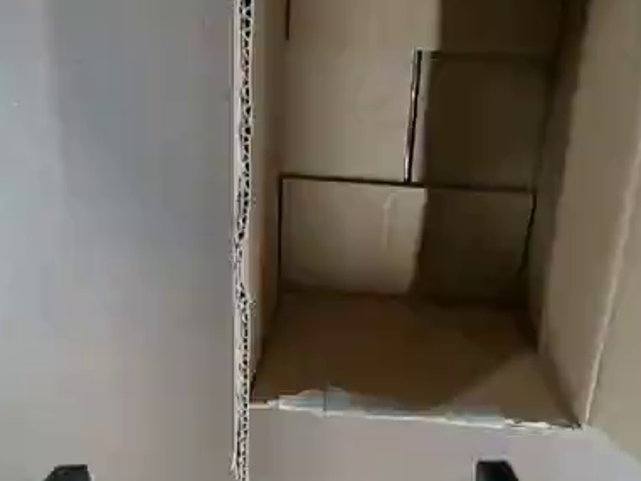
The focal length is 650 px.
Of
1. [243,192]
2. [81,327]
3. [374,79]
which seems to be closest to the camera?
[243,192]

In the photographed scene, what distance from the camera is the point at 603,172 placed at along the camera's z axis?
42.5 cm

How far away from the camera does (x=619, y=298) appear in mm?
401

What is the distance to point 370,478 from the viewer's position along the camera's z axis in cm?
67.9

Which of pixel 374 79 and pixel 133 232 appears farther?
pixel 133 232

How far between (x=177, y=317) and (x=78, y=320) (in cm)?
10.1

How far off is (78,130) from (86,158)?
2.6cm

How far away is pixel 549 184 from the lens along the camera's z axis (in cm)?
53.9

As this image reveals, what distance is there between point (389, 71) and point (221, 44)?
0.145 m

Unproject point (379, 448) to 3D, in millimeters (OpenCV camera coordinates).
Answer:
(60, 213, 668)

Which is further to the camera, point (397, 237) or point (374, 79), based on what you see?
point (397, 237)

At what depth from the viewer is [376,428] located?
0.661m

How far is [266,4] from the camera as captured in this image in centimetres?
44.4

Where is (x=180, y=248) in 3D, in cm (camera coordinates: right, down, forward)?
(-13.1, 0.7, 61.2)

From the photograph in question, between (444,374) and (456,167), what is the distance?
0.607ft

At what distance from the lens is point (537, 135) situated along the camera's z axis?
55.7 centimetres

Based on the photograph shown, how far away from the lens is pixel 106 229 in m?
0.611

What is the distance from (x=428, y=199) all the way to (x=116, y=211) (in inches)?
11.25

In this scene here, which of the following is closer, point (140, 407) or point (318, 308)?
point (318, 308)

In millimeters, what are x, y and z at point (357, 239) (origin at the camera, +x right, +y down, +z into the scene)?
(34, -1, 597)

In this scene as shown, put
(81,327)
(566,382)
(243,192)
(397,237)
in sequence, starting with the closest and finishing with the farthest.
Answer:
(243,192), (566,382), (397,237), (81,327)

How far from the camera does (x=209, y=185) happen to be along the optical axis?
0.591 meters

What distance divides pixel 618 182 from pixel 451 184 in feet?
0.624
